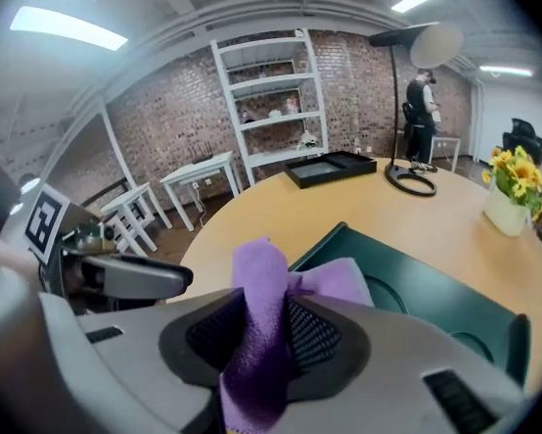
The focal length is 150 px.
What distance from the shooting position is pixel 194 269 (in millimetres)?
258

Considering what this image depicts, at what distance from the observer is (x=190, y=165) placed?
178.4 centimetres

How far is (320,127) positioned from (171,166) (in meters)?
2.485

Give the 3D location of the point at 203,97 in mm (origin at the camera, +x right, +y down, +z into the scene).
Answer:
(-948, -1718, 1652)

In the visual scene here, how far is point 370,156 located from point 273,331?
9.877ft

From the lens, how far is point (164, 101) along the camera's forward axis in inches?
62.21

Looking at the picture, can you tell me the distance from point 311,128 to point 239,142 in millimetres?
1215

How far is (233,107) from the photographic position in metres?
1.266

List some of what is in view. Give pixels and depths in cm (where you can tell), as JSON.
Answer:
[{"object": "bunched purple cloth", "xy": [261, 273], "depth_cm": 9.8}, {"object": "dark green tray", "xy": [440, 307]}]

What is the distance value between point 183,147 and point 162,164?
507mm

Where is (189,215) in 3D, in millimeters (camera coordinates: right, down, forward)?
(-1354, -30, 2254)

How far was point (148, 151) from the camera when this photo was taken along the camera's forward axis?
1936 mm

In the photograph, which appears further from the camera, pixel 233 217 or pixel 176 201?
pixel 176 201

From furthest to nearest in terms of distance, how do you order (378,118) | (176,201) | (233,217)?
1. (378,118)
2. (176,201)
3. (233,217)

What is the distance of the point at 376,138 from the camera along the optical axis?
6.843 ft

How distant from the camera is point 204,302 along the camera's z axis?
0.074m

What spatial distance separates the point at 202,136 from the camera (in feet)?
6.404

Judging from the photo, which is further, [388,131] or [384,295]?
[388,131]
